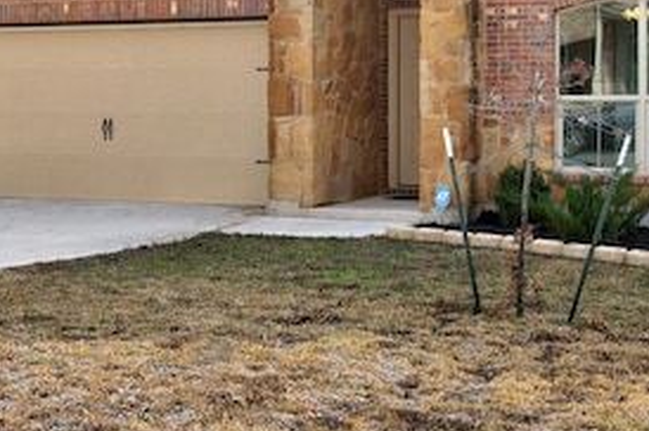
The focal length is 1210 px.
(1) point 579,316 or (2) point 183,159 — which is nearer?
(1) point 579,316

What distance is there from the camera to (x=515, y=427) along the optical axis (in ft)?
18.6

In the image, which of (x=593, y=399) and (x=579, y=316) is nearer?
(x=593, y=399)

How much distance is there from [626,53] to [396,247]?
3.23 m

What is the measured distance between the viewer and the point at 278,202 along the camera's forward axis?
1385cm

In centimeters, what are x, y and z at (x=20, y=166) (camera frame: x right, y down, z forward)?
(-398, -65, 1609)

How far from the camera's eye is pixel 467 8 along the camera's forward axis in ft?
41.2

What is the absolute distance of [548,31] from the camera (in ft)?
41.1

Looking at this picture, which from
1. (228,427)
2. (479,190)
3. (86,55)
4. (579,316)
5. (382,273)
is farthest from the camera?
(86,55)

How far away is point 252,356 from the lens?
7.01 meters

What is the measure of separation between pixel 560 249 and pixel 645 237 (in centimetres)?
114

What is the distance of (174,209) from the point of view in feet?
47.9

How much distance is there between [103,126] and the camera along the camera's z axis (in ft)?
50.9

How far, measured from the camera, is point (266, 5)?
14113 mm

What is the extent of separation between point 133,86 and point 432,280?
6.71 meters

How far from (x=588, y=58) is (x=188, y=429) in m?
8.17

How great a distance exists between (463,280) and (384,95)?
567cm

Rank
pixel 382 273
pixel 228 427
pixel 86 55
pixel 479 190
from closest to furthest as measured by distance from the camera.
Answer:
pixel 228 427
pixel 382 273
pixel 479 190
pixel 86 55

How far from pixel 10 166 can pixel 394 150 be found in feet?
16.7

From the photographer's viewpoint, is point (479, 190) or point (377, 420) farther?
point (479, 190)

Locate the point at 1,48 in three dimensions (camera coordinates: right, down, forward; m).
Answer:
(-4.25, -2.21, 16.04)

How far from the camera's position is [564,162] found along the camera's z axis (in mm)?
12811

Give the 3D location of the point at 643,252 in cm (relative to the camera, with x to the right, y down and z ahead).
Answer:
(293, 34, 1104)
